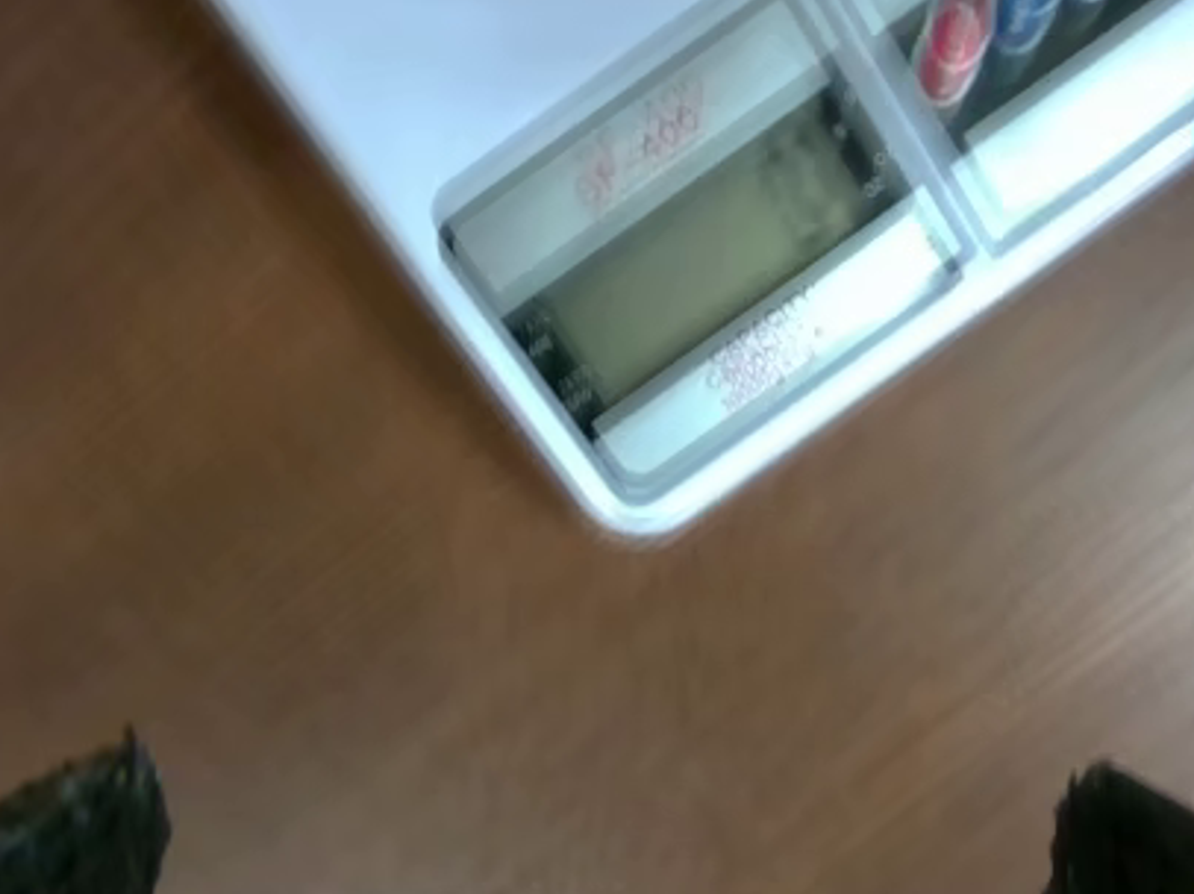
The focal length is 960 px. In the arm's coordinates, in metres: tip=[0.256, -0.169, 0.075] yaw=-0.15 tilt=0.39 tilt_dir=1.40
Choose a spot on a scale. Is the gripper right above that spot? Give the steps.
Scale: pixel (716, 160)
Where the gripper would land: (619, 624)
Gap right in the image ~ 0.015 m
Gap up in the image ~ 0.080 m
Image right, in the arm's axes = (cos(yaw), sin(yaw)) = (cos(-0.15), sin(-0.15)) = (0.989, -0.149)
Image up, in the arm's axes = (-sin(yaw), cos(yaw)) = (0.149, 0.989)
Move = gap right * image right + gap up * image up = 0.015 * (0.989, -0.149) + 0.080 * (0.149, 0.989) = (0.027, 0.077) m
Target = tip + move = (0.256, -0.169) + (0.027, 0.077) = (0.283, -0.092) m
Length of the move = sqrt(0.027**2 + 0.077**2) = 0.082 m
Lined up (within 0.02 m)? 0.082 >= 0.02, so no
